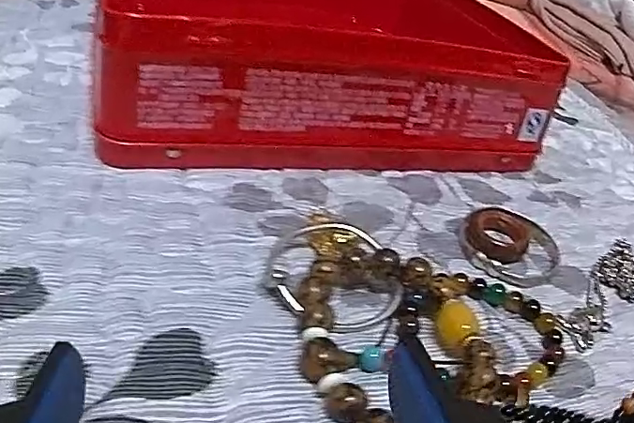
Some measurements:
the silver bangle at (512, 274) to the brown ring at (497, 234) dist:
3 cm
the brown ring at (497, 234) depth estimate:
24 cm
